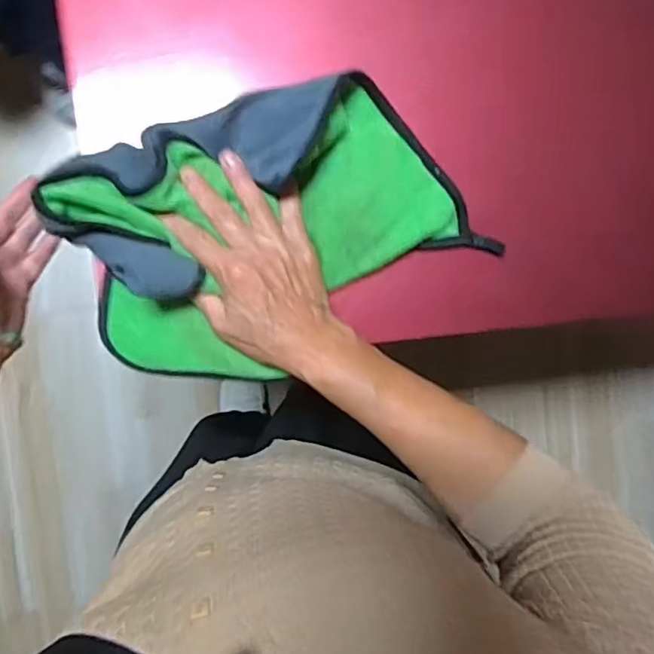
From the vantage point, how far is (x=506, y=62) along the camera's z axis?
0.569 meters

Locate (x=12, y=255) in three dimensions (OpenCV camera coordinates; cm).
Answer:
(-23.6, -5.4, 45.3)

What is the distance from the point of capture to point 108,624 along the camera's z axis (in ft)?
0.904

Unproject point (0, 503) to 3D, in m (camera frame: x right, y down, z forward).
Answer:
(-0.673, 0.364, 1.242)

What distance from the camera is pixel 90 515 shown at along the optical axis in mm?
1231

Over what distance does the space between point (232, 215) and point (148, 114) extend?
103 millimetres

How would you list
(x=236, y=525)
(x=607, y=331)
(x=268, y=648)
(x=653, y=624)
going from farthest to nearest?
1. (x=607, y=331)
2. (x=236, y=525)
3. (x=653, y=624)
4. (x=268, y=648)

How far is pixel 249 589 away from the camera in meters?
0.269

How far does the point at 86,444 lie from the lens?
1242mm

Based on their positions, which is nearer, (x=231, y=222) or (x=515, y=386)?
(x=231, y=222)

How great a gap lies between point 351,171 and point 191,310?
0.158 m

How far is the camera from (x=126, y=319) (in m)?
0.444

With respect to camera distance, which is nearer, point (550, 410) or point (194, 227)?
point (194, 227)

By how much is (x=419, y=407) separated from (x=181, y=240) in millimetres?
200

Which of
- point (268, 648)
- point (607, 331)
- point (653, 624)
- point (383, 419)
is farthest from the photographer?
point (607, 331)

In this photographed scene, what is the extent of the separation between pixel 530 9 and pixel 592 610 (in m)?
0.467

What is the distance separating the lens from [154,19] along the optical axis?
1.458 ft

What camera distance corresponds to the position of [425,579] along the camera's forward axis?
0.255 metres

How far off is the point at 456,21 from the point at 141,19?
0.258 meters

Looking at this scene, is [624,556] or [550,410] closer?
[624,556]

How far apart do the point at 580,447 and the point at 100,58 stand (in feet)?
4.139

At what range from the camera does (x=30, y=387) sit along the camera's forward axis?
1.223 m

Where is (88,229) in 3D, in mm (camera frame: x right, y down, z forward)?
(-162, -66, 410)
